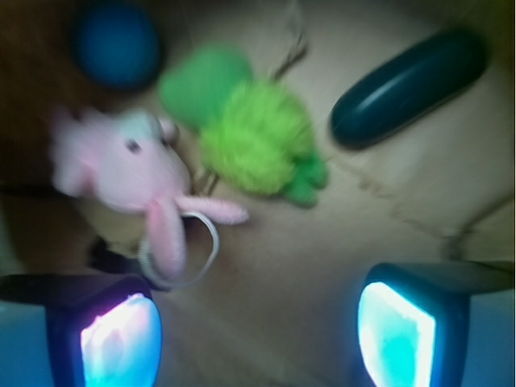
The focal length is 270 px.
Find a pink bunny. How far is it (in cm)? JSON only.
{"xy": [111, 159], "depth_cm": 10.0}
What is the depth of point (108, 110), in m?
0.143
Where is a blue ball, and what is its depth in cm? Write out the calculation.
Location: (117, 47)
Edges: (74, 45), (160, 45)
Size in pixels = 160 − 74 = 86 px
Actual size ≈ 3.8 cm
Distance = focal length × actual size ÷ size in pixels = 270 × 3.8 ÷ 86 = 11.9 cm
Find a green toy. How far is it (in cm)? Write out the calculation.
Location: (255, 128)
Edges: (214, 171), (281, 85)
Size in pixels = √((281 − 214)² + (171 − 85)²) = 109 px
Actual size ≈ 4.0 cm
Distance = focal length × actual size ÷ size in pixels = 270 × 4.0 ÷ 109 = 9.9 cm
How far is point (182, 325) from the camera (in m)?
0.139
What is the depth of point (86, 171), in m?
0.105
